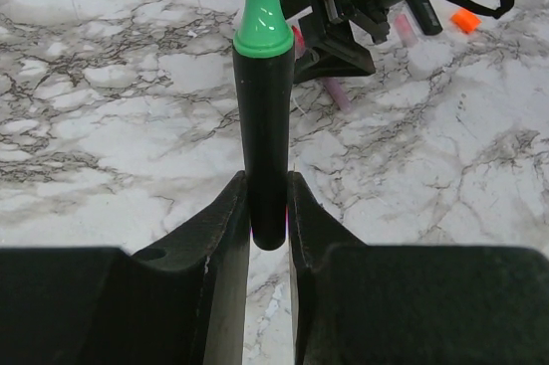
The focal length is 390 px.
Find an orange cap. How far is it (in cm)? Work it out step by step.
Pixel: (465, 24)
Edge pixels: (456, 11), (476, 29)
Size in pixels = √((476 − 456)² + (29 − 11)²) = 27 px
True size ≈ 3.2 cm
Distance from the camera = focal length × true size / size in pixels = 390 × 3.2 / 27 = 46.2 cm
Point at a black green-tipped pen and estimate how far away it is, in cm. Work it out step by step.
Pixel: (263, 39)
Edge pixels: (237, 91), (290, 91)
Size in pixels = 290 − 237 = 53 px
True size ≈ 1.4 cm
Distance from the camera = focal length × true size / size in pixels = 390 × 1.4 / 53 = 10.3 cm
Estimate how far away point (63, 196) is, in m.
0.270
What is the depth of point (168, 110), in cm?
32.1
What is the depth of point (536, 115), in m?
0.457
